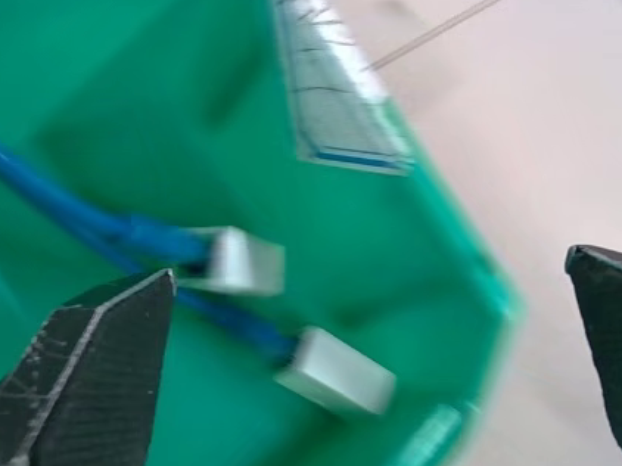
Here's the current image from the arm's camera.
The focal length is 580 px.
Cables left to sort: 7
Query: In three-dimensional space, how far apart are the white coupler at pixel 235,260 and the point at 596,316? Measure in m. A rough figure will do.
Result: 0.13
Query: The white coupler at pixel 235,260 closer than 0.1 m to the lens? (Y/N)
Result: N
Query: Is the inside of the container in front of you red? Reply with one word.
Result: No
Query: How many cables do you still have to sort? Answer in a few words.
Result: 7 cables
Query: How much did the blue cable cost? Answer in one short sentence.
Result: I can't tell the cable's price from a photo.
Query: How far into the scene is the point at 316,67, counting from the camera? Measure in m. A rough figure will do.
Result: 0.17
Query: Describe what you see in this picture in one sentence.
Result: Dark gripper fingers are over a green container holding blue cables with pale, blocky connectors on their ends, with a light surface beyond it.
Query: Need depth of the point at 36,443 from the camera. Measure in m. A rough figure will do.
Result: 0.06
